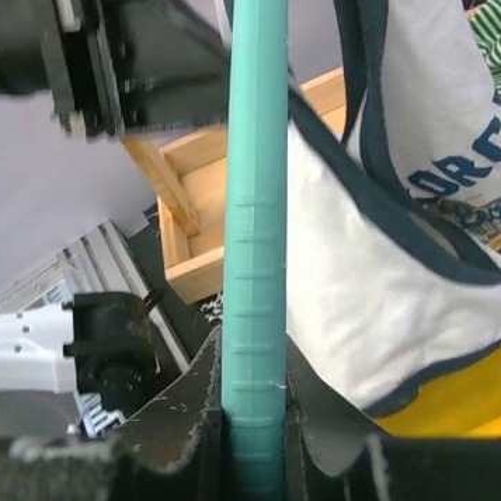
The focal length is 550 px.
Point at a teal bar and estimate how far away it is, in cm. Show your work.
Pixel: (258, 82)
Endpoints: (224, 230), (284, 230)
Span in the image = 284 − 224 = 60 px
True span ≈ 1.1 cm
Depth = focal length × true span / span in the image = 550 × 1.1 / 60 = 10.1 cm
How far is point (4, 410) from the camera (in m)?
0.642
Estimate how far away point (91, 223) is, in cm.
77.5
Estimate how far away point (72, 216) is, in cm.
75.5
